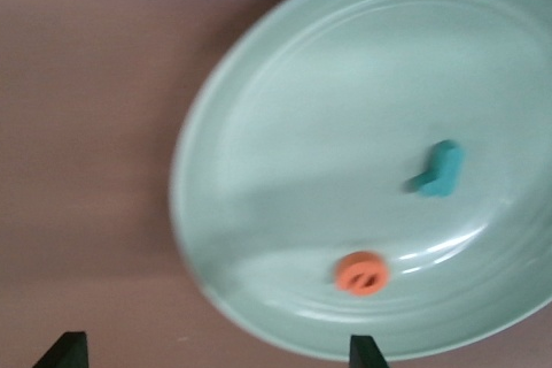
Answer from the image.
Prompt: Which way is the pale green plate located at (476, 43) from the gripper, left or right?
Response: right

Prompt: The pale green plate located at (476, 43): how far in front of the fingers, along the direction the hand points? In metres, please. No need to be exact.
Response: 0.02

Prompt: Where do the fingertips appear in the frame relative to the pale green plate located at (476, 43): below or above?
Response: below

